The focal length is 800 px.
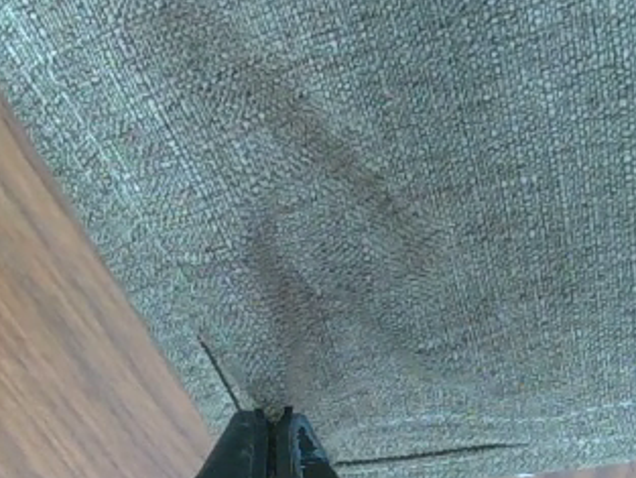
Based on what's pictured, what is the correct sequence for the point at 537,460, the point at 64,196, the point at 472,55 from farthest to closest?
the point at 537,460, the point at 64,196, the point at 472,55

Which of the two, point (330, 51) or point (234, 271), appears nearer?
point (330, 51)

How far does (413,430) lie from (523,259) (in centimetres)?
4.8

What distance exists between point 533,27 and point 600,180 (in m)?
0.03

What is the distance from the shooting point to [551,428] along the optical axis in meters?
0.17

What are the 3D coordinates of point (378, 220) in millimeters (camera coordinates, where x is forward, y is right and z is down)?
(144, 11, -3)

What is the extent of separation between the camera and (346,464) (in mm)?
177

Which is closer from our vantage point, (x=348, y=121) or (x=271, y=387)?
(x=348, y=121)

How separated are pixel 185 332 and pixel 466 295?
56mm

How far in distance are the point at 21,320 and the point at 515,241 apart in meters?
0.10

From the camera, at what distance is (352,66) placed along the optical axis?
5.09 inches

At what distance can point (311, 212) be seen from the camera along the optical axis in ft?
0.47

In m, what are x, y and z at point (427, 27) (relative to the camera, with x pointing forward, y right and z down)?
(0.125, 0.016, -0.031)

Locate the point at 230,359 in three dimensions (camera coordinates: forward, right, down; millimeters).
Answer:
(163, -18, 25)

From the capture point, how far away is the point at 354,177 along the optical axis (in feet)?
0.46

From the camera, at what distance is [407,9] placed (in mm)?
124

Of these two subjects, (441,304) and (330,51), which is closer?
(330,51)

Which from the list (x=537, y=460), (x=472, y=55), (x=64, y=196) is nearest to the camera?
(x=472, y=55)

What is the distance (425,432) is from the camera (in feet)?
0.56

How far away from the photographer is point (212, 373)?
167 mm

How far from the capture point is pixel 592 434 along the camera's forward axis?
16.6 centimetres

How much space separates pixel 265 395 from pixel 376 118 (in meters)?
0.07

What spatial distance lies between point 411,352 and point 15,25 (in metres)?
0.09
